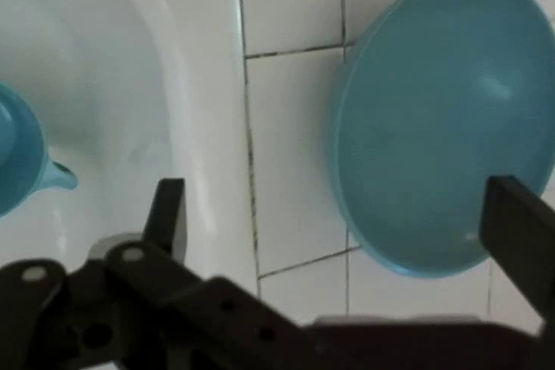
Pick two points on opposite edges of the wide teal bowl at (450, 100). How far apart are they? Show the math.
Physical size: about 14.2 cm
Edge pixels: (352, 232), (540, 8)
Apparent size = sqrt((540 - 352)^2 + (232 - 8)^2) = 292 px
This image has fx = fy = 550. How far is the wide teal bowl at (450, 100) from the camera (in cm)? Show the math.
Distance = focal length * physical size / apparent size = 550 * 14.2 / 292 = 26.7 cm
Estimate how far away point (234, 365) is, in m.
0.08
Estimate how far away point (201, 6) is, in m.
0.25
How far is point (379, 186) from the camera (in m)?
0.28
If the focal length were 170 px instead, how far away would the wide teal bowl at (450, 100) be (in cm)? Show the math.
Distance = focal length * physical size / apparent size = 170 * 14.2 / 292 = 8.3 cm
